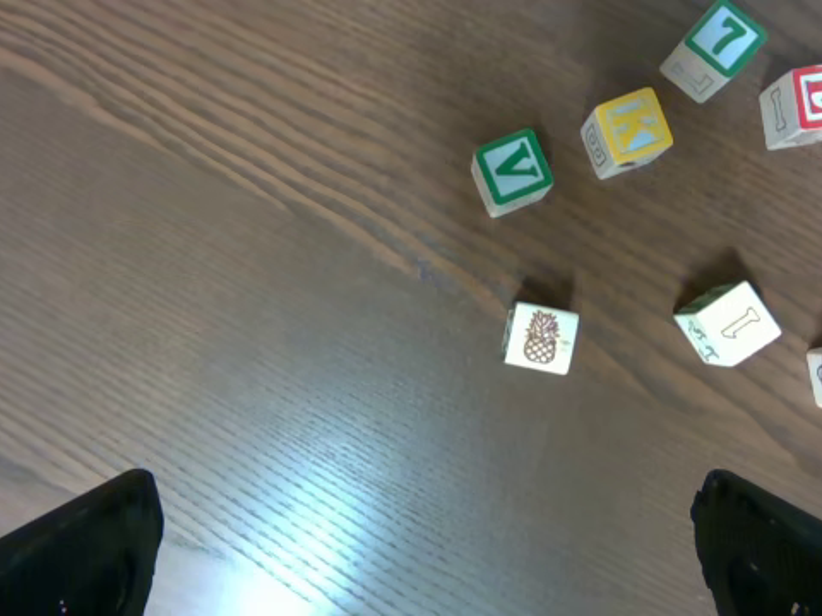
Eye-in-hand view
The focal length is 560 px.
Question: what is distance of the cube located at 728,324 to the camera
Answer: From the lens, the cube located at 728,324 is about 25.9 cm away.

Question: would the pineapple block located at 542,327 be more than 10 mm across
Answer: Yes

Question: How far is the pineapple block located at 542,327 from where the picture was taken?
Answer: The pineapple block located at 542,327 has a depth from the camera of 26.2 cm.

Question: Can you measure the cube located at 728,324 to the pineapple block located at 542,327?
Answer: In the real scene, the cube located at 728,324 and the pineapple block located at 542,327 are separated by 8.7 cm, point to point.

